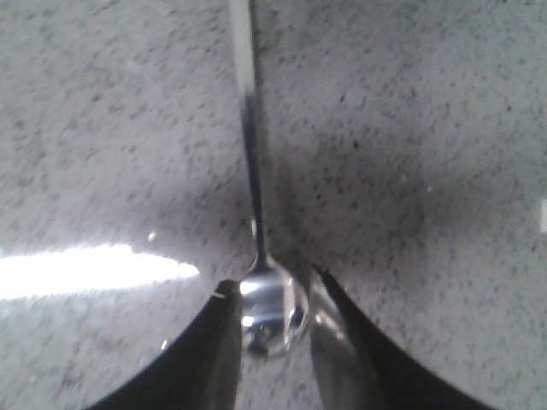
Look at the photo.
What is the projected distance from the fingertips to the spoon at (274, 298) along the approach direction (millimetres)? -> 58 mm.
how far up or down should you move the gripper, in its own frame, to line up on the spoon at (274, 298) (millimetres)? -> Down: 36 mm.
